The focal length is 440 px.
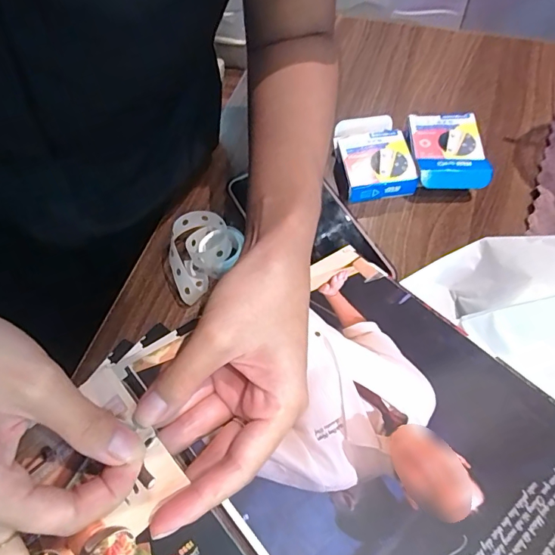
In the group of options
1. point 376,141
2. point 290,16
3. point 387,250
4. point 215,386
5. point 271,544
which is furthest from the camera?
point 376,141

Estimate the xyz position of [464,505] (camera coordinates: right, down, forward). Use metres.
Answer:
(0.095, 0.117, 0.218)

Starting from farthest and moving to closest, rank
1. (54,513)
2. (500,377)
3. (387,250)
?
(387,250), (500,377), (54,513)

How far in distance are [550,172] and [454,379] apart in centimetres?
24.0

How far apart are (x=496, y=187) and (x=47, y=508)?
41.1 cm

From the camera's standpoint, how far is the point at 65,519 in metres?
0.168

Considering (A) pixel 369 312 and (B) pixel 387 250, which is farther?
(B) pixel 387 250

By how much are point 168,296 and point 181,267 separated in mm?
31

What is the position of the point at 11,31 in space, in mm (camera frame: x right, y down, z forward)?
(-122, -111, 207)

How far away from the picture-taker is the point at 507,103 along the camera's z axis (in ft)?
1.529

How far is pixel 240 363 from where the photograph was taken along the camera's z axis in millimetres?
212

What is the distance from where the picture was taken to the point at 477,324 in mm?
303

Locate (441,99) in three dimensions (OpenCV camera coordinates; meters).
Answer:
(0.164, -0.175, 0.471)

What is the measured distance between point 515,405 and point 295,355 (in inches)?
6.01

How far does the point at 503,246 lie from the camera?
342 mm

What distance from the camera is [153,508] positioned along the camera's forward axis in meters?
0.194

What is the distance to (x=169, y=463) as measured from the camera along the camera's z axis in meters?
0.200

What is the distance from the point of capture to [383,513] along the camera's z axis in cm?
21.4

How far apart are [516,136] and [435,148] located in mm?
91

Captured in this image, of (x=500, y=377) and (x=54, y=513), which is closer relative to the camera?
(x=54, y=513)

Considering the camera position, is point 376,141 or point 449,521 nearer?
point 449,521

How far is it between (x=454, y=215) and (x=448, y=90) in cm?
16.2

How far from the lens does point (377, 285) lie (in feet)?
1.073
